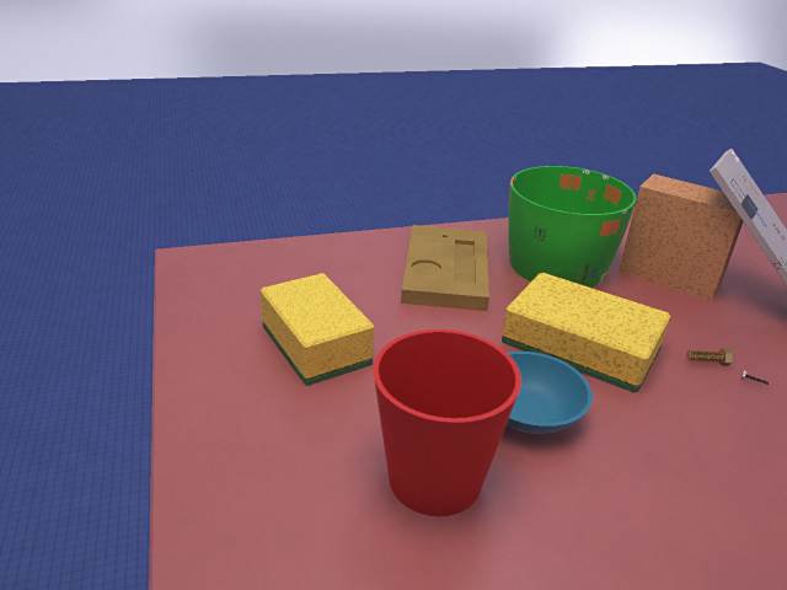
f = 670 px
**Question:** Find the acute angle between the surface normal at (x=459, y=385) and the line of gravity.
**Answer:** 81 degrees

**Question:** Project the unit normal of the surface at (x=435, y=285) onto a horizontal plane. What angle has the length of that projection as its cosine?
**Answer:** 89 degrees

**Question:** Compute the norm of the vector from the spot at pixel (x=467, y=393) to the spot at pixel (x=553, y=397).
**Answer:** 9.7 centimeters

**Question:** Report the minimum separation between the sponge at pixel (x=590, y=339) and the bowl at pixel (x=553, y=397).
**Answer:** 2.6 centimeters

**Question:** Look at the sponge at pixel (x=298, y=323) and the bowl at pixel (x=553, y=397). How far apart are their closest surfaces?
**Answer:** 8.3 centimeters

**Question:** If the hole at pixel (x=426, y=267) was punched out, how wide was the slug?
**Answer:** 2.8 centimeters

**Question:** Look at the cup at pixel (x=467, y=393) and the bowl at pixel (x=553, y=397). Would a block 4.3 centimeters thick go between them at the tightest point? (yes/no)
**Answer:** no

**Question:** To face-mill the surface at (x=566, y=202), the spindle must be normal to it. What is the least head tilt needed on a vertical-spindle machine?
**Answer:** 83 degrees

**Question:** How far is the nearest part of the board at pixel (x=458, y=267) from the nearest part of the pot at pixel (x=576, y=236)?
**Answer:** 2.1 centimeters

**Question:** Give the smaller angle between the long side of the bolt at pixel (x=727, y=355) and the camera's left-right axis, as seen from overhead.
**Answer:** 2 degrees

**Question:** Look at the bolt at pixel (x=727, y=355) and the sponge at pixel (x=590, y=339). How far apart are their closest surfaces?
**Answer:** 2.0 centimeters

